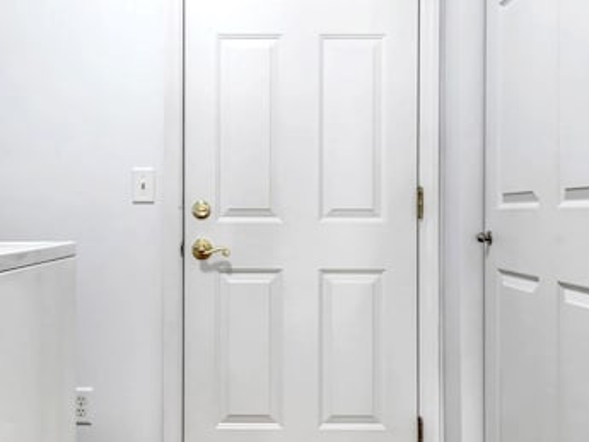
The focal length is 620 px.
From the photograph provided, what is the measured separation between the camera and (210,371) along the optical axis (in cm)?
205

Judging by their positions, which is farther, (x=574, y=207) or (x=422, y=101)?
(x=422, y=101)

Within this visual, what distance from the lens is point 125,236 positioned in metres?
2.02

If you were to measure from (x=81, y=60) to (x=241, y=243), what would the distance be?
808mm

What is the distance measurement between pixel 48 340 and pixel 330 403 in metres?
1.01

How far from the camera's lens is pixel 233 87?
2050mm

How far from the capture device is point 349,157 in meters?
2.08

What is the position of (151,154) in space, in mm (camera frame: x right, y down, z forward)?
(-478, -221, 2031)

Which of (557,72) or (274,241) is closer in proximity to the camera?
(557,72)

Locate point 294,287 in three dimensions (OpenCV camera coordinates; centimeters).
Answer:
(0, 22, 206)

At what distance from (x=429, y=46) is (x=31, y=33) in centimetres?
132

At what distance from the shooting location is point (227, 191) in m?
2.05

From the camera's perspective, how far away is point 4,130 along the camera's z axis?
2002mm

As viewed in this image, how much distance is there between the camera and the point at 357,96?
208 centimetres

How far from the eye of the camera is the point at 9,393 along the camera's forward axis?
1.17 m

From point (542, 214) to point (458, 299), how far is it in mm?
474

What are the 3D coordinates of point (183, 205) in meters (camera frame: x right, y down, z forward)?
(-0.37, -0.05, 2.04)

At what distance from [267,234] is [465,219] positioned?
24.5 inches

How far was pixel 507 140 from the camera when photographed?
1.75m

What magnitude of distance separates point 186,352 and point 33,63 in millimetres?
1088

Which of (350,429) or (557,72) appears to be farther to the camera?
(350,429)
